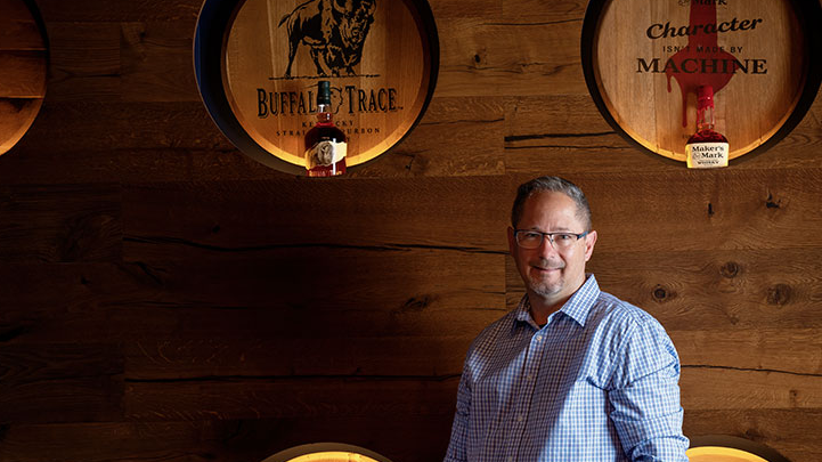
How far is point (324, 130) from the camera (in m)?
2.350
